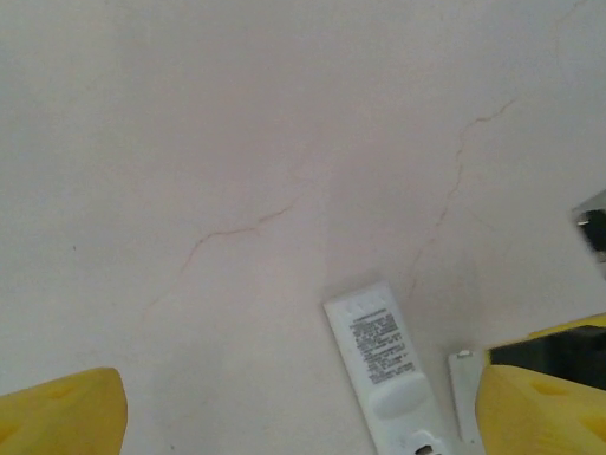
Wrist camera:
Input: What's the distance from my viewpoint to pixel (566, 60)?
Options: 159.2 centimetres | 43.8 centimetres | 83.5 centimetres | 23.0 centimetres
Output: 43.8 centimetres
Input: Depth check: which is nearer the camera, pixel (586, 210) or pixel (143, 102)?
Options: pixel (143, 102) | pixel (586, 210)
Output: pixel (586, 210)
Input: What distance separates pixel (247, 86) from the camera?
Options: 18.1 centimetres | 35.9 centimetres | 71.2 centimetres
Output: 35.9 centimetres
Input: Quick one: depth of pixel (467, 192)?
Options: 37.5 centimetres | 23.8 centimetres
Output: 37.5 centimetres
Input: Distance of pixel (248, 39) relative to pixel (80, 102)?
Options: 46.1 centimetres | 84.2 centimetres | 25.3 centimetres | 13.8 centimetres
Output: 13.8 centimetres
